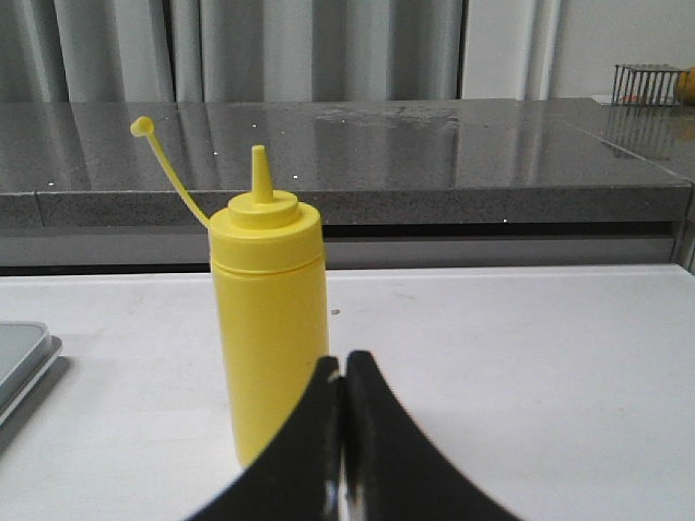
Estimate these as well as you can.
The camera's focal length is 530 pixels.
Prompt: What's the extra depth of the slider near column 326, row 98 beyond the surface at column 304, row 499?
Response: Not in frame

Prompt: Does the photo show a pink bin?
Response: No

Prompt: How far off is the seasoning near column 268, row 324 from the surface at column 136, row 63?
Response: 102.2 cm

